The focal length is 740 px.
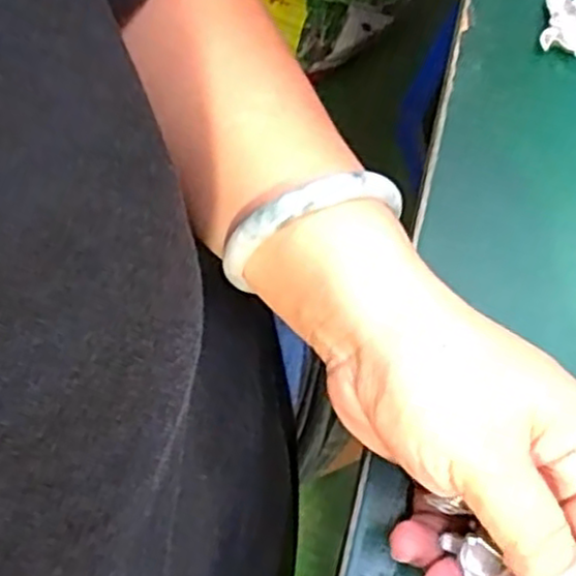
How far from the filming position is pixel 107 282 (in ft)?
0.579

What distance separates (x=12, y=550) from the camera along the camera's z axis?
0.526 feet

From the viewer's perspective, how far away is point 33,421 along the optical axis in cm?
15.6

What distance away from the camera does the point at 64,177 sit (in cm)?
16.9

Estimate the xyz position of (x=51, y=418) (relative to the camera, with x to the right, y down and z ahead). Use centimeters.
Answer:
(-5.1, 2.8, 16.1)

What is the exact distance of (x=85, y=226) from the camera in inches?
6.76

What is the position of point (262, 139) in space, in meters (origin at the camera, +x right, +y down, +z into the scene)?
(-0.009, -0.052, 0.262)

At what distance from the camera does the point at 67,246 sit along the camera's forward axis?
0.169 metres

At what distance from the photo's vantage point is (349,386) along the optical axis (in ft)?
0.792

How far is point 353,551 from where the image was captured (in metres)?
0.267

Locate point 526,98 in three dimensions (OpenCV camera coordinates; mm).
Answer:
(105, -83, 327)

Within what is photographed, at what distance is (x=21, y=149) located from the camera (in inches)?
6.45
